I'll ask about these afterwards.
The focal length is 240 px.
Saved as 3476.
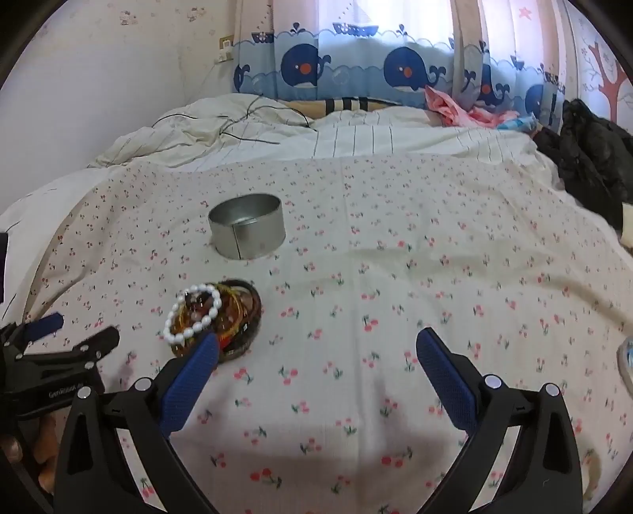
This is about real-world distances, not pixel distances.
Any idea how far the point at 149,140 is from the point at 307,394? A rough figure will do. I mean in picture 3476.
35 inches
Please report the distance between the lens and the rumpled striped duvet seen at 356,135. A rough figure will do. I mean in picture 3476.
26 inches
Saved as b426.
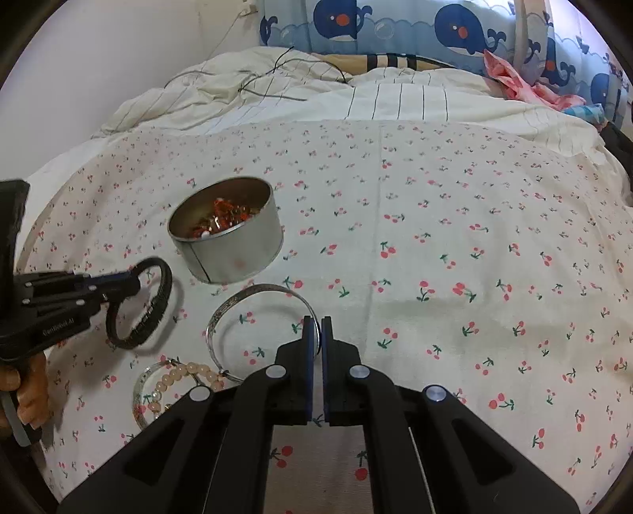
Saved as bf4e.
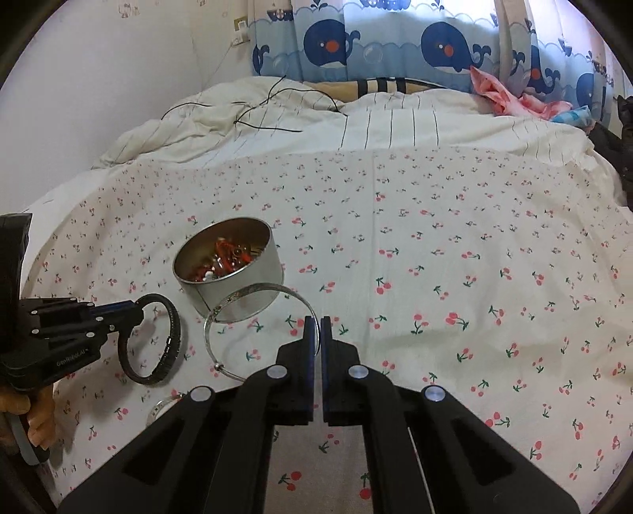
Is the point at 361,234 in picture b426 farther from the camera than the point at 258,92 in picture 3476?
no
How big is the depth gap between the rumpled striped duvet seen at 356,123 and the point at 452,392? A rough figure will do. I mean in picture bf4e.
15 inches
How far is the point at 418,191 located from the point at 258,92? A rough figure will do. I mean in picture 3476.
39 inches
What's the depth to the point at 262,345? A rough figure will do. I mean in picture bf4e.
7 inches
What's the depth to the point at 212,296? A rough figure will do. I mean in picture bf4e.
7 inches
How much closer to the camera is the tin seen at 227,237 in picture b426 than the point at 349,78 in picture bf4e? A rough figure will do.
24 inches
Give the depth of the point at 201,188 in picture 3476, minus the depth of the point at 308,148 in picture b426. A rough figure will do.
6 inches
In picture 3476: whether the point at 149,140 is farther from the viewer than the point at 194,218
yes
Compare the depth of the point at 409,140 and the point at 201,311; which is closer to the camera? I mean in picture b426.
the point at 201,311
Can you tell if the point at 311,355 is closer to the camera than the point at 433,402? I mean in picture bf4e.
no
